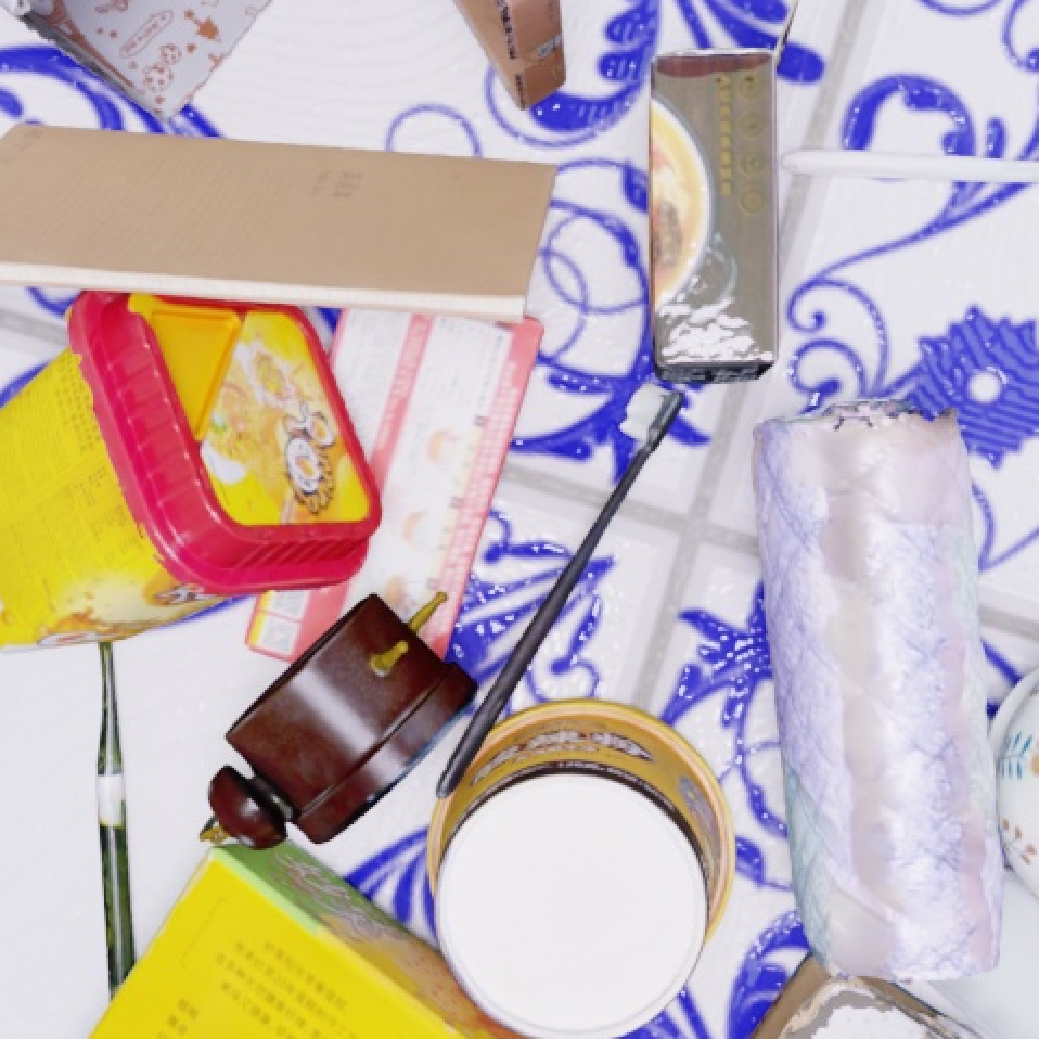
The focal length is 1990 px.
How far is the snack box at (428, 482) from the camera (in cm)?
75.8
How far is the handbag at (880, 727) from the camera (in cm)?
70.1
